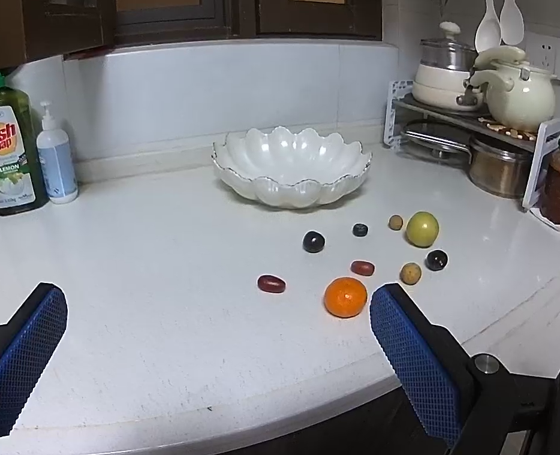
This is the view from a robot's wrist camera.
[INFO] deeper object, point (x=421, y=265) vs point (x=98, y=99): Point (x=98, y=99)
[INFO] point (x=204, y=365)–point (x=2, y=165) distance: 47.9cm
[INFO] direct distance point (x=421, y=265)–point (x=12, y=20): 58.9cm
